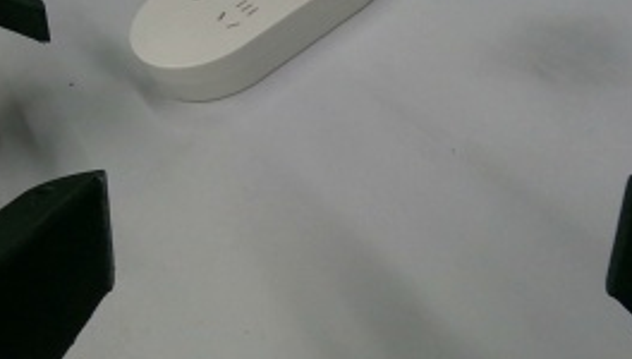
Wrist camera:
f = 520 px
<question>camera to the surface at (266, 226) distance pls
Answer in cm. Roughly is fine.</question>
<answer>I'd say 25 centimetres.</answer>
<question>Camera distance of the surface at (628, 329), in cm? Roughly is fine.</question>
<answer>I'd estimate 19 centimetres.</answer>
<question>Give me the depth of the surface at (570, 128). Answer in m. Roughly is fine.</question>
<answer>It's about 0.24 metres away.</answer>
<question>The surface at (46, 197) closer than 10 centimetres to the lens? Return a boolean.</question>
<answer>true</answer>
